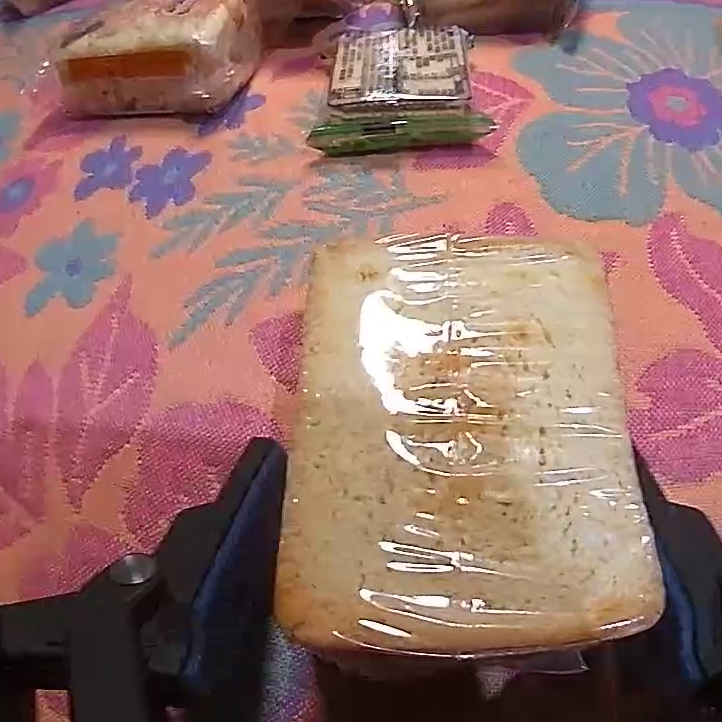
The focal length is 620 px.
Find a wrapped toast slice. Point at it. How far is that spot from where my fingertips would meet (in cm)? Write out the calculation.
Where the fingertips would meet: pixel (438, 461), depth ≈ 12.9 cm
Wrapped toast slice: pixel (470, 444), depth ≈ 9.0 cm
Forward = object depth − fingertip depth = 9.0 − 12.9 = -3.9 cm
Right of the fingertips ≈ 0.4 cm
Down from the fingertips ≈ -1.4 cm
Total distance = √(forward² + right² + down²) = √((-3.9)² + 0.4² + (-1.4)²) = 4.2 cm
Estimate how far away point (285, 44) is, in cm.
23.5
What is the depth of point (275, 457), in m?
0.10
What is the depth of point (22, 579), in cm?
10.5
